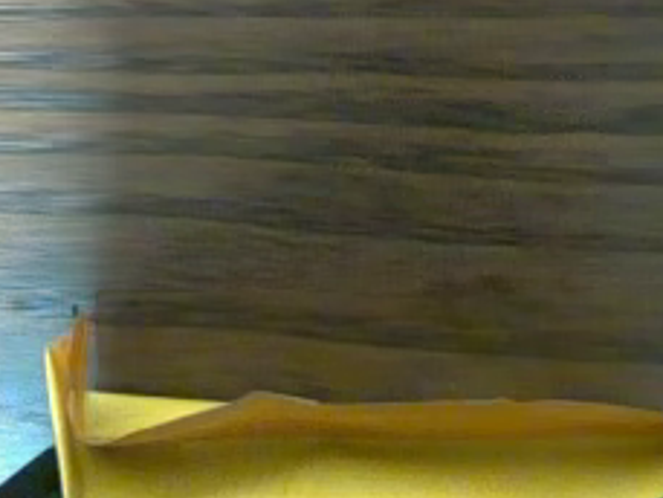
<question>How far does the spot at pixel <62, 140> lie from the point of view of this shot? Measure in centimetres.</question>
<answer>~9.7 cm.</answer>
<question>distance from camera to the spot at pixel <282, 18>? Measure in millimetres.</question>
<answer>~94 mm.</answer>
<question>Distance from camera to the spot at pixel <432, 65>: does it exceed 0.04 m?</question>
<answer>Yes.</answer>
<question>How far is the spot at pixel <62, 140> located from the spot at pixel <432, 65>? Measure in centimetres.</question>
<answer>~3.9 cm.</answer>
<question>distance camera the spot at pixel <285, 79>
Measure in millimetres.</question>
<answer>~95 mm.</answer>
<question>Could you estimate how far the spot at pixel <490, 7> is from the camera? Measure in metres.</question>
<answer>~0.093 m.</answer>
